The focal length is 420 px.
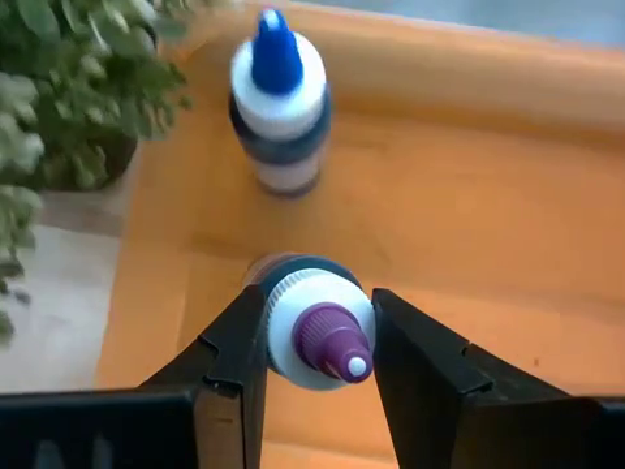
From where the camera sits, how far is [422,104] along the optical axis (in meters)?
0.210

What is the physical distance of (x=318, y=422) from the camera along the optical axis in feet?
0.653

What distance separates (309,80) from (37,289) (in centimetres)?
17.5

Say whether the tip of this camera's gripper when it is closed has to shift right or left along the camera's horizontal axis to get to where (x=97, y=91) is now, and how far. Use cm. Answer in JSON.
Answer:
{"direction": "left", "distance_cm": 5.2}

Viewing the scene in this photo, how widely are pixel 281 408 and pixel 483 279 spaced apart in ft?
0.381

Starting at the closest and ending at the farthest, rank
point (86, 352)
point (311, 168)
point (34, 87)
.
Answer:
point (34, 87), point (311, 168), point (86, 352)

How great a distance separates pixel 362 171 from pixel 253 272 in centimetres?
7.4

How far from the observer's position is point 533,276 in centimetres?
21.1

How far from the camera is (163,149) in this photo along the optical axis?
0.699 feet

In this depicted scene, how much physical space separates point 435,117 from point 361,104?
0.126ft

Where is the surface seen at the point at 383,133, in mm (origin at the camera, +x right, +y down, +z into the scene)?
(36, -51, 215)

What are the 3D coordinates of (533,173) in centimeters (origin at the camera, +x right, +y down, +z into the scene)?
(11.1, -3.0, 21.6)

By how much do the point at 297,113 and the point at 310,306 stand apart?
0.060 metres

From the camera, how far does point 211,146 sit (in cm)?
21.4

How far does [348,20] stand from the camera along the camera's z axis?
7.70 inches

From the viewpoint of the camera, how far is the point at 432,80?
7.70 inches

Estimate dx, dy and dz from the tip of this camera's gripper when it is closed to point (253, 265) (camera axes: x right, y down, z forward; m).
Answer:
(-0.034, -0.005, 0.094)

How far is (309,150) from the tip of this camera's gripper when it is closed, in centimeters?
6.5

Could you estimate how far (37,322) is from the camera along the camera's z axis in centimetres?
20.1

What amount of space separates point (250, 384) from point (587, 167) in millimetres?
221

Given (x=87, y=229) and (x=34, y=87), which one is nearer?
(x=34, y=87)

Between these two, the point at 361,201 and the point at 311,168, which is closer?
the point at 311,168

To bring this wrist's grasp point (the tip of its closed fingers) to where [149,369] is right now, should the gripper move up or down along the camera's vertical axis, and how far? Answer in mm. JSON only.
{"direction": "down", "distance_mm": 45}

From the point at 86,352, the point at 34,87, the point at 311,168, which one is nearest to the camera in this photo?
the point at 34,87

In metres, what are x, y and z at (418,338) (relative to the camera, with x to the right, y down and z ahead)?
(0.019, 0.019, 0.078)

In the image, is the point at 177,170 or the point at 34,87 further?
the point at 177,170

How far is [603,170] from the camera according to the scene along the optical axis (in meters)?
0.218
